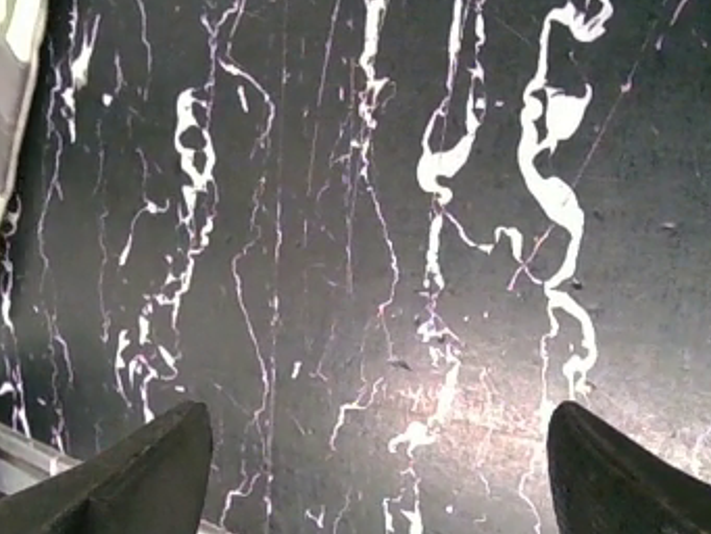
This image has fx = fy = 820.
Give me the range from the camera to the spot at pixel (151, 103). 380 millimetres
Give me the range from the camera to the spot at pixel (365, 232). 314 millimetres
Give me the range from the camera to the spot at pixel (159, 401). 404 millimetres
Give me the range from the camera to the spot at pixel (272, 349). 352 millimetres
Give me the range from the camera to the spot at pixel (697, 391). 242 millimetres
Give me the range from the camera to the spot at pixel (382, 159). 305 millimetres
